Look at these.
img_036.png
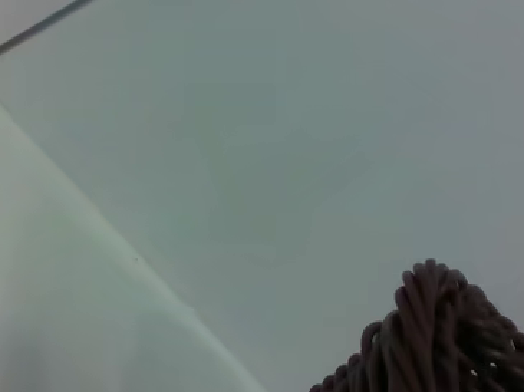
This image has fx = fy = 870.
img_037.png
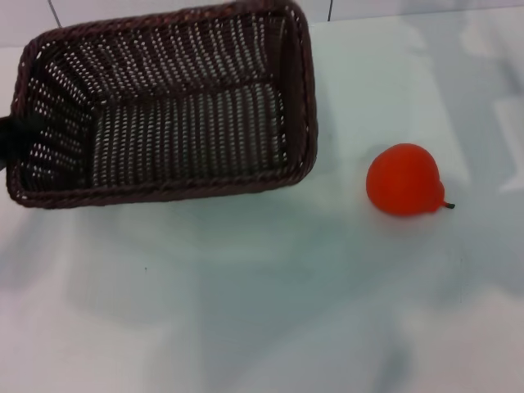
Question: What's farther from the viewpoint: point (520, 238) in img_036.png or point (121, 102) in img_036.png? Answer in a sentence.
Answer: Of the two, point (520, 238) in img_036.png and point (121, 102) in img_036.png, the farther is point (520, 238) in img_036.png.

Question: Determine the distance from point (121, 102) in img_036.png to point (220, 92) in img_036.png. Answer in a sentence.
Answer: Point (220, 92) in img_036.png lies at a distance from point (121, 102) in img_036.png of about 4.6 centimetres.

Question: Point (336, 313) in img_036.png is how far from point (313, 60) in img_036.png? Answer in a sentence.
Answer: Point (313, 60) in img_036.png and point (336, 313) in img_036.png are 17.7 centimetres apart.

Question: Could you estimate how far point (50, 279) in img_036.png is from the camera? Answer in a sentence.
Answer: Point (50, 279) in img_036.png lies at roughly 36.4 centimetres from the camera.

